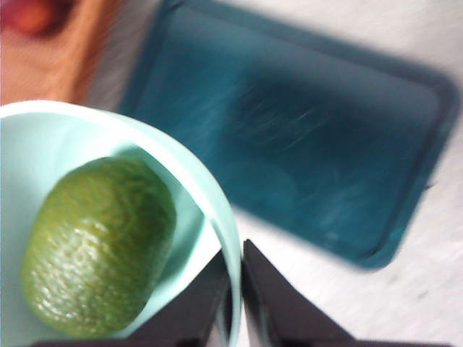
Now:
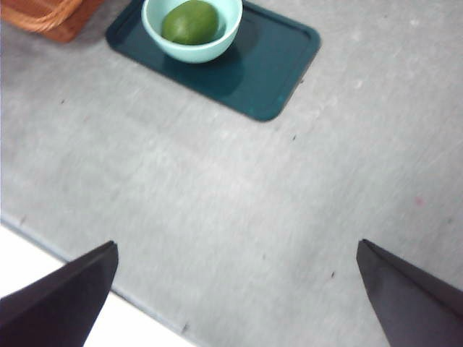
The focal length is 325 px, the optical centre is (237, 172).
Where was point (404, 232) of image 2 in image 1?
out of view
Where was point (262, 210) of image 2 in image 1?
out of view
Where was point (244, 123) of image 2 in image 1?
[335, 274]
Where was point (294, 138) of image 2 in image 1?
[424, 295]
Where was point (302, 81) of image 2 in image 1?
[431, 185]
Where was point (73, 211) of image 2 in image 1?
out of view
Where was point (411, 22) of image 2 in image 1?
out of view
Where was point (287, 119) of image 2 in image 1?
[408, 263]
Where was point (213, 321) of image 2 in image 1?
out of view
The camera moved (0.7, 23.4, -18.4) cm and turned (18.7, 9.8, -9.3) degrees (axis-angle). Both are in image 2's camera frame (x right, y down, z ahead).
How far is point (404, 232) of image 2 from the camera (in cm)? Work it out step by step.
Match in image 1: out of view, so can't triangulate
Estimated depth ≈ 36.5 cm
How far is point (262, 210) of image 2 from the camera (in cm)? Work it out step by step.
Match in image 1: out of view, so can't triangulate
Estimated depth ≈ 37.4 cm
